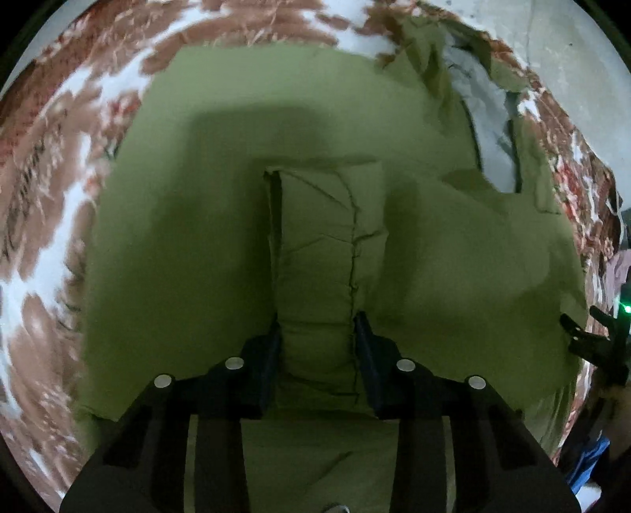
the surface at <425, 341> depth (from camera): 140mm
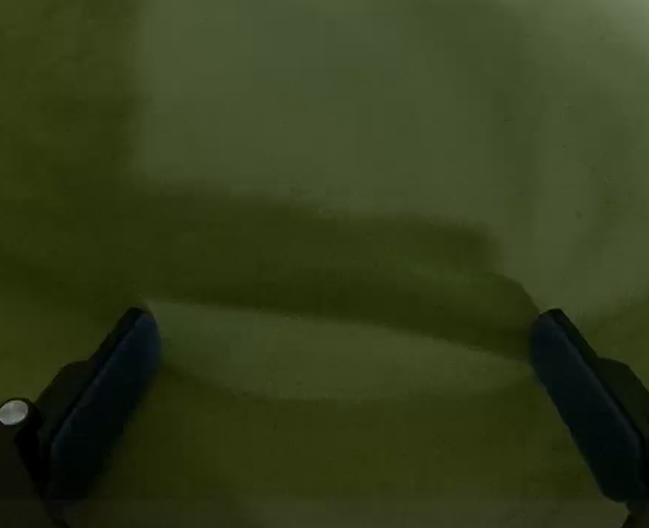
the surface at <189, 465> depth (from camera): 104mm
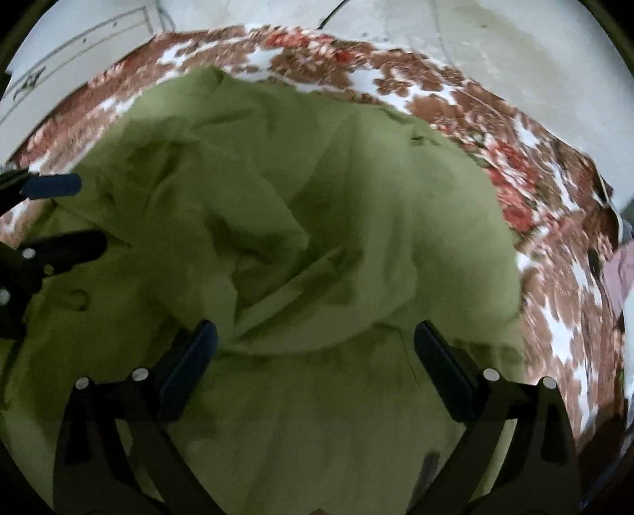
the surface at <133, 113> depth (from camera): 283mm
